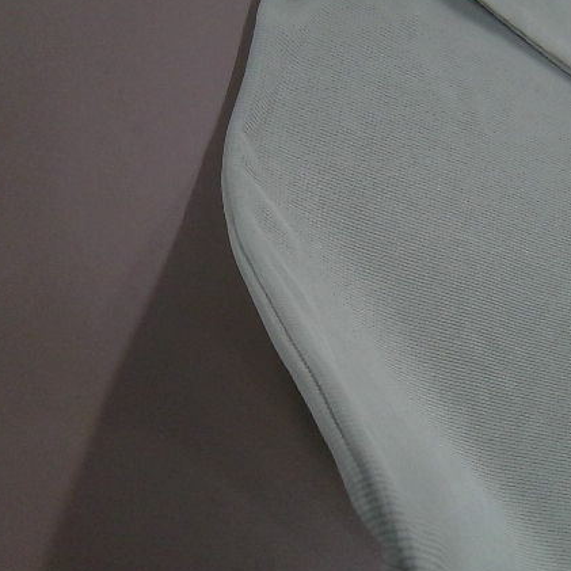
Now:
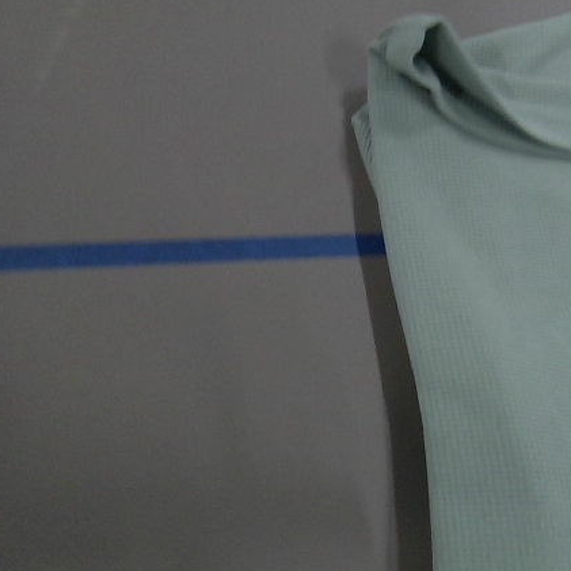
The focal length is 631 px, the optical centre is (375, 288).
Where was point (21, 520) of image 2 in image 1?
out of view
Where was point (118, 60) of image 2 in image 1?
out of view
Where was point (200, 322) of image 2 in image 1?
out of view
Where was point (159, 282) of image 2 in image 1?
out of view
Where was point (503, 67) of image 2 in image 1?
out of view
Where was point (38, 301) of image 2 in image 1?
out of view
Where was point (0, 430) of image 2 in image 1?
out of view
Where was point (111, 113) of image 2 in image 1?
out of view
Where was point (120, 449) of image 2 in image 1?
out of view
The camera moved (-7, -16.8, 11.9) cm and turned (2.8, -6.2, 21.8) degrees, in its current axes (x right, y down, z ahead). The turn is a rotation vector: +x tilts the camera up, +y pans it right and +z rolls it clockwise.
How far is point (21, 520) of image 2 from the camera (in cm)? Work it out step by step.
Same point in image 1: out of view, so can't triangulate
Estimated depth ≈ 19.5 cm
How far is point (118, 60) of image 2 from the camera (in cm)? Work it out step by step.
Same point in image 1: out of view, so can't triangulate
Estimated depth ≈ 25.8 cm
